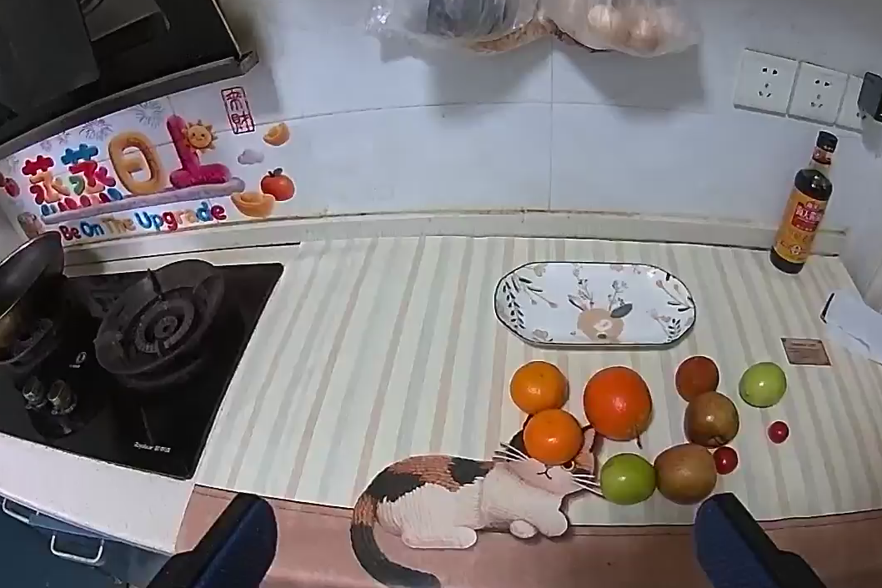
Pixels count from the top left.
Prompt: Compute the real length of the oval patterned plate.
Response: 11.0 inches end to end.

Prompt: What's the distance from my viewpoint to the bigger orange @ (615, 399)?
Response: Its depth is about 21.1 inches.

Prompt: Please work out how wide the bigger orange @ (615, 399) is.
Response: Around 3.0 inches, I'd say.

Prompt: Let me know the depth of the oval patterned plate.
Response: About 27.2 inches.

